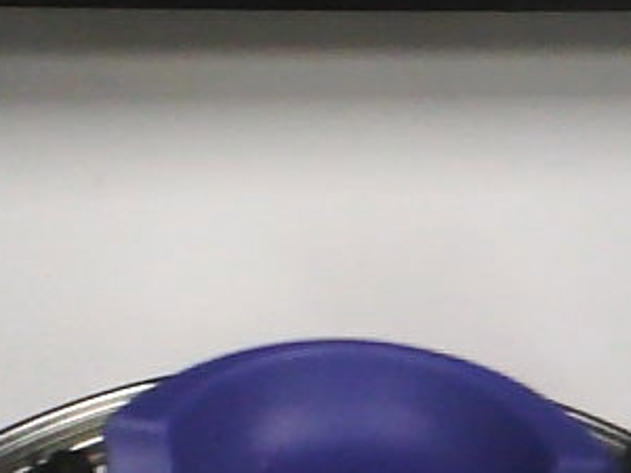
Is the surface at [211, 379] nearer than 5 cm to the camera or not?
A) Yes B) No
Answer: B
What depth would a depth sensor at the camera report for the surface at [341, 26]?
A) 14.4 cm B) 8.8 cm C) 23.5 cm D) 38.6 cm
Answer: D
Compute the depth of the surface at [137, 144] in camera coordinates.
A) 98.7 cm B) 157.4 cm C) 61.9 cm D) 38.8 cm
Answer: D
what's the real distance the surface at [211, 379] to the surface at [371, 95]
A) 28.5 cm B) 7.9 cm C) 12.1 cm D) 18.6 cm
Answer: A
Checking: how far is the surface at [585, 64] from my camera right now?
A) 68.5 cm B) 115.3 cm C) 40.7 cm
Answer: C
